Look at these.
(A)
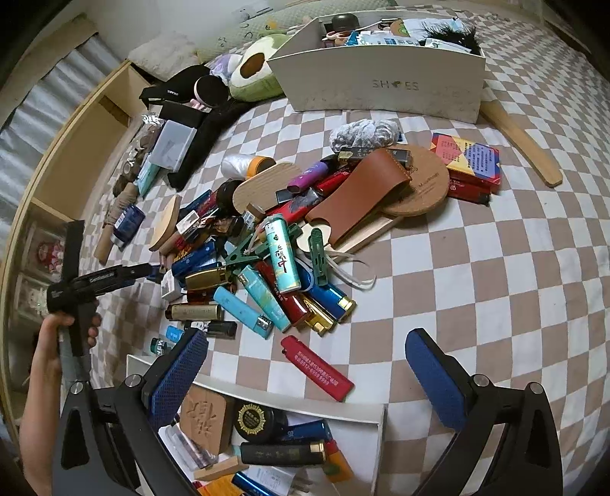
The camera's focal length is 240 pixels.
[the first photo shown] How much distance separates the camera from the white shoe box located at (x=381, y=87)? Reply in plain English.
The camera depth at the white shoe box located at (x=381, y=87) is 24.7 cm.
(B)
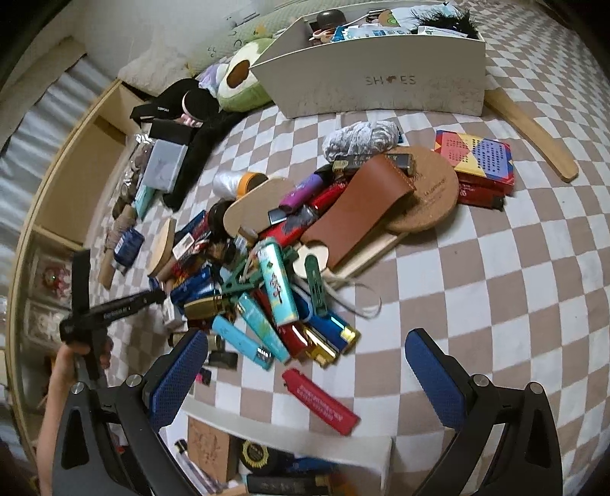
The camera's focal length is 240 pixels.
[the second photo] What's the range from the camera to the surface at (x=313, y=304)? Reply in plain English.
The range from the camera to the surface at (x=313, y=304) is 19.7 cm.
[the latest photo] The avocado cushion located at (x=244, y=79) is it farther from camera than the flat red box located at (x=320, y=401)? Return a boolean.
true
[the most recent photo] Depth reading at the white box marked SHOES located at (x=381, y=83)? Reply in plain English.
From where the picture was taken, the white box marked SHOES located at (x=381, y=83) is about 21.8 cm away.
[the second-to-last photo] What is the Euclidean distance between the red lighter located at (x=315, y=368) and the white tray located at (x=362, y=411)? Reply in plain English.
The distance separating the red lighter located at (x=315, y=368) and the white tray located at (x=362, y=411) is roughly 5.9 cm.
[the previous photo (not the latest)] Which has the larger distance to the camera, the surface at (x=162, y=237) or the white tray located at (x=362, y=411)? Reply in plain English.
Looking at the surface at (x=162, y=237) and the white tray located at (x=362, y=411), the one further back is the surface at (x=162, y=237).
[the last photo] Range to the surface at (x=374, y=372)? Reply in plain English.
The depth of the surface at (x=374, y=372) is 17.0 cm.
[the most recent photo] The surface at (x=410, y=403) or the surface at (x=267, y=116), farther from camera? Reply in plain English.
Of the surface at (x=410, y=403) and the surface at (x=267, y=116), the one farther from the camera is the surface at (x=267, y=116).
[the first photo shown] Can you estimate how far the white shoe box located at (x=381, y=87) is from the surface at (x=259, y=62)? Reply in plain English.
The direct distance between the surface at (x=259, y=62) and the white shoe box located at (x=381, y=87) works out to 25.3 cm.
